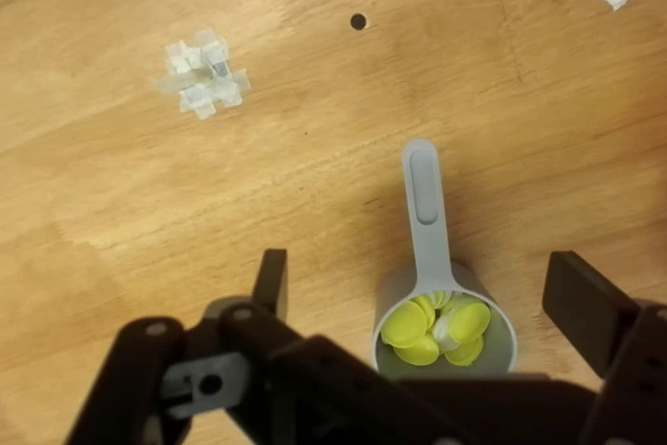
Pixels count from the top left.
Operator: How wide is the handle, for grasping purposes (inches)? Digits only.
Robot: 0.7
Operator: If you measured the handle with a tape, what would you get along its longest side (inches)? Digits only.
Robot: 3.4
